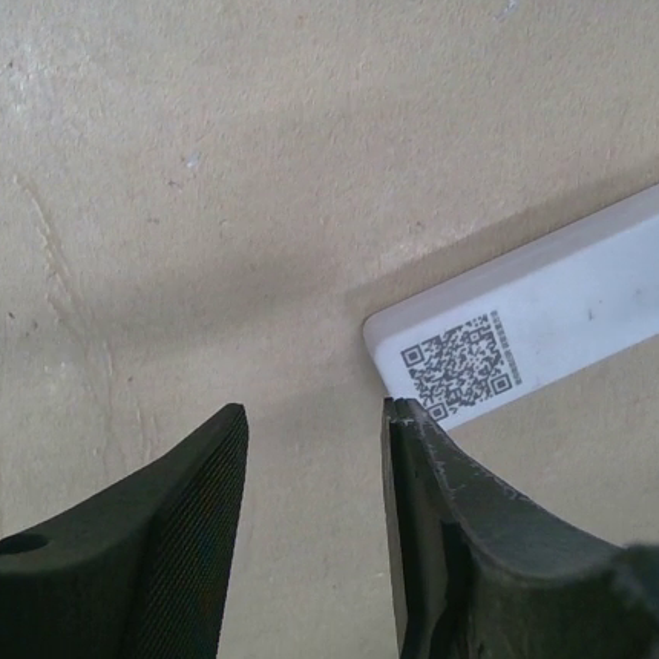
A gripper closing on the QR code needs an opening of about 28 mm.
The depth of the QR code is 181 mm.
